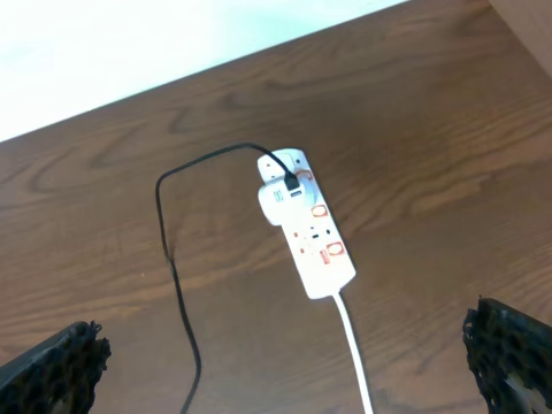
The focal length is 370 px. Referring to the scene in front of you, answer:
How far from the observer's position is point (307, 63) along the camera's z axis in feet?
1.972

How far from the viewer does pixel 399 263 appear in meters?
0.471

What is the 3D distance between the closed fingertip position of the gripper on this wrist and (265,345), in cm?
38.3

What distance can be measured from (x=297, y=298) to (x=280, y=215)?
10.8 centimetres

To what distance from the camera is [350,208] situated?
50.5 centimetres

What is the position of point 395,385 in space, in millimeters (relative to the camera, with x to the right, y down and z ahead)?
(135, 203, 423)

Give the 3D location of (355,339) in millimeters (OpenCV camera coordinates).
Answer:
(95, 158, 445)

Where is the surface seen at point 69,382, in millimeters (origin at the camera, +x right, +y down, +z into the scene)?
(-44, 37, 78)

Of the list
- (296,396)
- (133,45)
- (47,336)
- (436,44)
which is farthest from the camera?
(436,44)

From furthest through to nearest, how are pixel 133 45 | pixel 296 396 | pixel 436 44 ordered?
pixel 436 44 > pixel 133 45 > pixel 296 396

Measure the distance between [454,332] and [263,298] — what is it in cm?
22.9

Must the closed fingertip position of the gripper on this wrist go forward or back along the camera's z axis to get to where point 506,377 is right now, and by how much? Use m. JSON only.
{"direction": "back", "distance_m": 0.018}

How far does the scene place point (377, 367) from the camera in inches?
17.00

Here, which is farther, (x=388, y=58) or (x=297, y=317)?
(x=388, y=58)

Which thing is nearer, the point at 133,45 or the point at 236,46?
the point at 133,45

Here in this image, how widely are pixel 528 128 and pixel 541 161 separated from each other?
0.053m

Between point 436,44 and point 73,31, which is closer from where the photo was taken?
point 73,31

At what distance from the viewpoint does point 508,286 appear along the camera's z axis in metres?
0.447

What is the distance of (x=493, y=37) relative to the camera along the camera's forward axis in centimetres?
57.8

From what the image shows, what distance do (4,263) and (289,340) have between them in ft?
1.405

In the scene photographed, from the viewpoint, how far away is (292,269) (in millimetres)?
483

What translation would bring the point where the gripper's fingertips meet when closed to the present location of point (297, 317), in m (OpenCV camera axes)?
(0.028, 0.103, 0.366)

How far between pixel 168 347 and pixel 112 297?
0.350ft

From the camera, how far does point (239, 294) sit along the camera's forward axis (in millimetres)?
479

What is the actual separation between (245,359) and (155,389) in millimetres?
115

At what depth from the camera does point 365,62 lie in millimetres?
589

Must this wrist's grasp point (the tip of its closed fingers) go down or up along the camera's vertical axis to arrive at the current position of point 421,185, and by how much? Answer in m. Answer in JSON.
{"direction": "up", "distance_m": 0.063}
